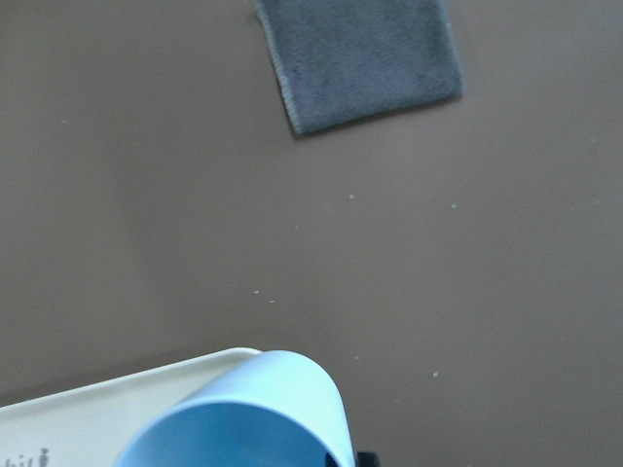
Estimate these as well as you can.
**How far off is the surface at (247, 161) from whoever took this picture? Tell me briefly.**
Looking through the camera, the surface at (247, 161) is about 32.0cm away.

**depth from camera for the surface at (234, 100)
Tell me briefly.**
In this image, the depth of the surface at (234, 100) is roughly 32.5cm.

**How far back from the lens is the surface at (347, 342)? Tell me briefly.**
From the lens, the surface at (347, 342) is about 30.2cm away.

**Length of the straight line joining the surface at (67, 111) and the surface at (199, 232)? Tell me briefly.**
The actual distance between the surface at (67, 111) and the surface at (199, 232) is close to 14.1cm.

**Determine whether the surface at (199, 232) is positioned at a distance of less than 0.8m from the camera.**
Yes

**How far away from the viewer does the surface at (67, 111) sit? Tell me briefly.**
The depth of the surface at (67, 111) is 34.0cm.

